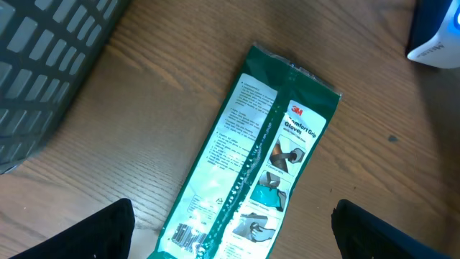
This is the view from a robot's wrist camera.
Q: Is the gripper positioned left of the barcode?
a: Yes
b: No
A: b: No
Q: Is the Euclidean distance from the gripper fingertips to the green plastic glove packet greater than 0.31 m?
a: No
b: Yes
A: a: No
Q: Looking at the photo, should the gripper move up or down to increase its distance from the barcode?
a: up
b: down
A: a: up
